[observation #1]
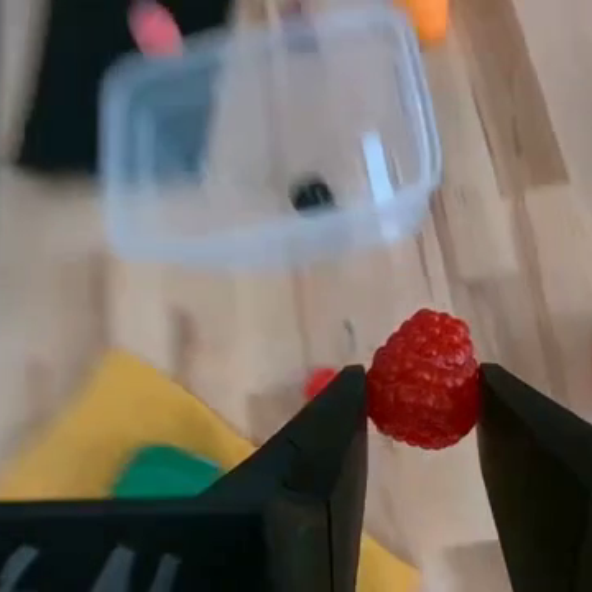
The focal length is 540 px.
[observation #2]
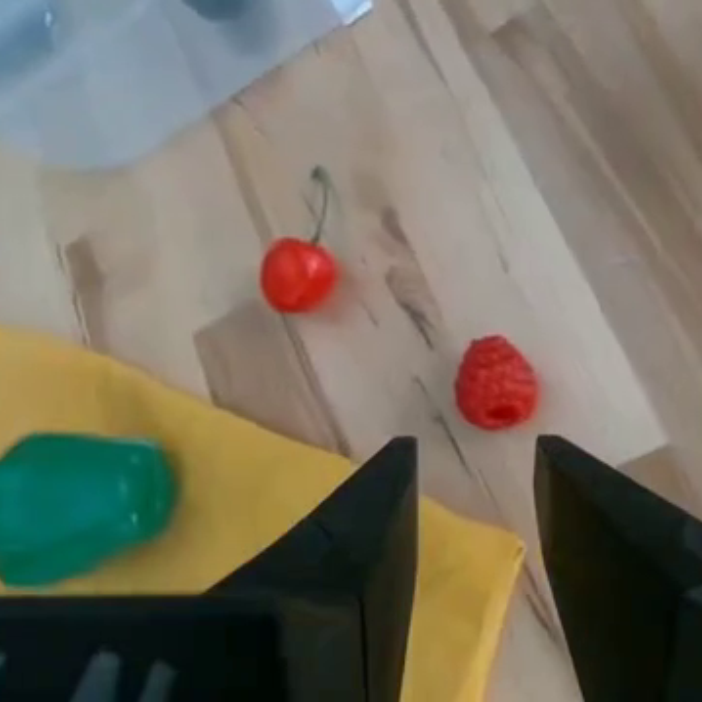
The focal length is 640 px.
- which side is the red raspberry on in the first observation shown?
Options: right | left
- right
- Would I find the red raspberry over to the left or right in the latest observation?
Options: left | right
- right
